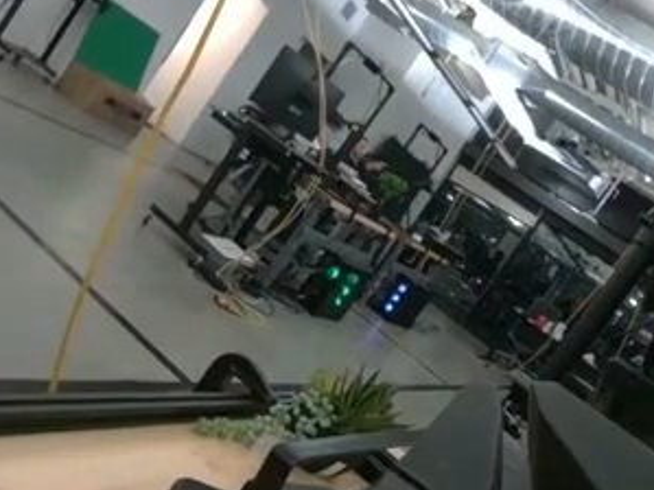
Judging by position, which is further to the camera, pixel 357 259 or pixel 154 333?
pixel 357 259

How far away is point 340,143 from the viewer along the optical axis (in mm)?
5047

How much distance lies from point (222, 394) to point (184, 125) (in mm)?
4870

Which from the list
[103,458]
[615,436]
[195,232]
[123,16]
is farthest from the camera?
[123,16]

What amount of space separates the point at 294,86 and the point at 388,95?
2.298 feet

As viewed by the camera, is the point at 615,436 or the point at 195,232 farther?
the point at 195,232

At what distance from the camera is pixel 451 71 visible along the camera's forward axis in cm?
523.2

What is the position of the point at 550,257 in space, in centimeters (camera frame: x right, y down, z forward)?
(163.1, 8.4, 499.6)

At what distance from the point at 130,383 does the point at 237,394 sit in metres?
2.182

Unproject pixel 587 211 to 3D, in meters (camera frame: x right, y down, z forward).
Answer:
(1.863, -0.249, 4.868)

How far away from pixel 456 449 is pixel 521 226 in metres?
5.173

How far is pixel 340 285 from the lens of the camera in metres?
5.062

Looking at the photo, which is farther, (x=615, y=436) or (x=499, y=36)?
(x=499, y=36)

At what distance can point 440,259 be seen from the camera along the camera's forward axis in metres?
5.204

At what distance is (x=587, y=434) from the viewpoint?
79 millimetres

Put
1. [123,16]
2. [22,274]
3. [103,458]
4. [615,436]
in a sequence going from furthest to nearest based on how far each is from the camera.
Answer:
[123,16]
[22,274]
[103,458]
[615,436]

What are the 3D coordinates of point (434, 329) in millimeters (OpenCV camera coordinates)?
(820, 638, 5292)

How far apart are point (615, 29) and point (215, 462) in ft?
13.443

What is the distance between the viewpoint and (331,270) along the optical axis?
5016 millimetres

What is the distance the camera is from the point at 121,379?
281.6 centimetres

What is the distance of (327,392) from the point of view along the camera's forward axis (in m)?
0.730

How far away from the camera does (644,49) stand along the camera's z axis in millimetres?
3910

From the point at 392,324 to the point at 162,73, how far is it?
258.2cm
